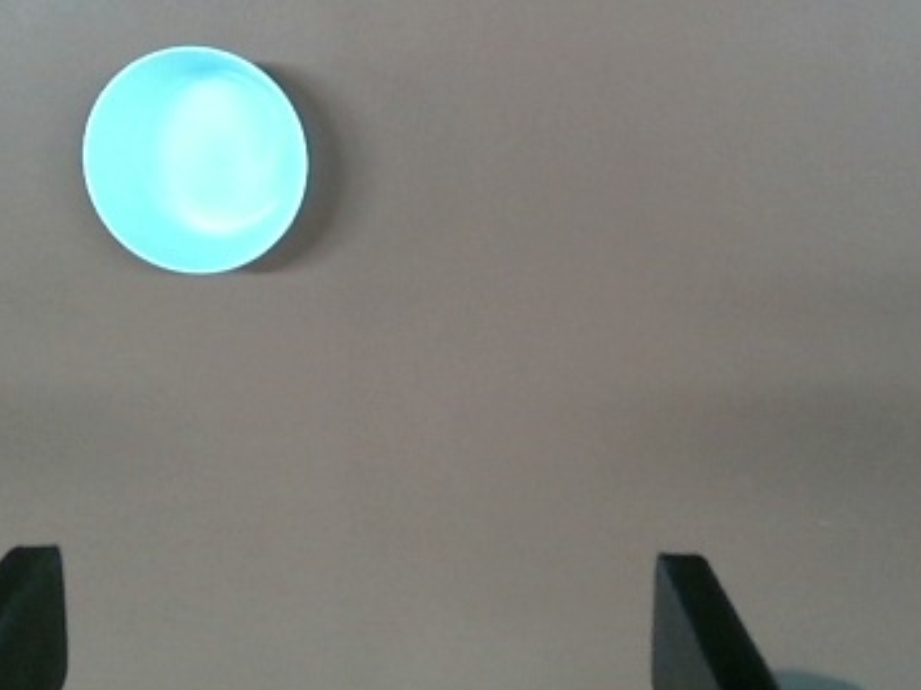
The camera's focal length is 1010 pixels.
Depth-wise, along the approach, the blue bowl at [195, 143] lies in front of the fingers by 41cm.
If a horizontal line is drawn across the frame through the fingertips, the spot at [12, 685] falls below it.
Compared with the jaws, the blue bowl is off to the left.
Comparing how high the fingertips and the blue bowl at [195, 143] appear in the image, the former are lower.
